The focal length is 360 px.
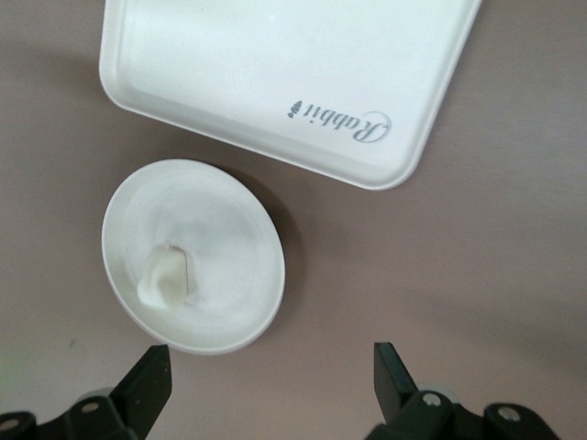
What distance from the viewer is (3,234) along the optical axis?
43.6 centimetres

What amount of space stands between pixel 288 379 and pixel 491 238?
0.810 ft

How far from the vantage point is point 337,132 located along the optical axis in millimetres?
305

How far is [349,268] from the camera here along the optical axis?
334 millimetres

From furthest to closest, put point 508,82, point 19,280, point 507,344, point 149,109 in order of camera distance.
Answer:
point 19,280
point 149,109
point 507,344
point 508,82

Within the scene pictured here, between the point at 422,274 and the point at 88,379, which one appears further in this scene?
the point at 88,379

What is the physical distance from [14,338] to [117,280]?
234 mm

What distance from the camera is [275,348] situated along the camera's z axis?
37.5 cm

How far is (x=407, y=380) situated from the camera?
0.383 feet

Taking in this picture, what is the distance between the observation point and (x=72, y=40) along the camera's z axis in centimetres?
35.0

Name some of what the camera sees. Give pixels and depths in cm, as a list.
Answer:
- bun (166,279): 35.0 cm

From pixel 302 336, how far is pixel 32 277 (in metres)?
0.35

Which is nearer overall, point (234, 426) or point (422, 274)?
point (422, 274)

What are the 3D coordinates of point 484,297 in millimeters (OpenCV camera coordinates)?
(166, 67, 309)

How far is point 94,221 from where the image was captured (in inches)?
15.63

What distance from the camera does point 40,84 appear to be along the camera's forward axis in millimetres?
371

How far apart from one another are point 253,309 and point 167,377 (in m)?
0.21

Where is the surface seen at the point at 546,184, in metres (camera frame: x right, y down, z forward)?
(0.198, -0.029, 0.277)
